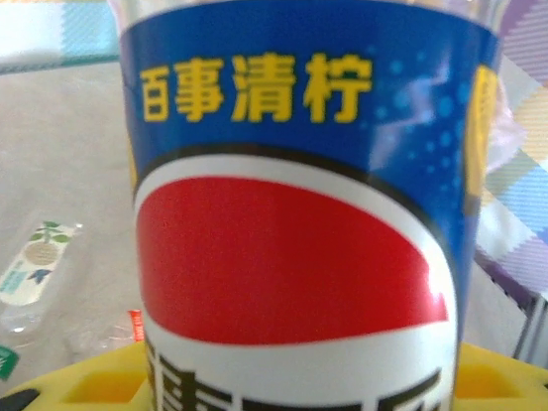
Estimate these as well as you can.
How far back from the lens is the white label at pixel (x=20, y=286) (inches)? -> The white label at pixel (x=20, y=286) lies at roughly 12 in from the camera.
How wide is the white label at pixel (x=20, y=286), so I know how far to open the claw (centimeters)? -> The white label at pixel (x=20, y=286) has a width of 3 cm.
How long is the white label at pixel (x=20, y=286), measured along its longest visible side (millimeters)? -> The longest side of the white label at pixel (x=20, y=286) is approximately 75 mm.
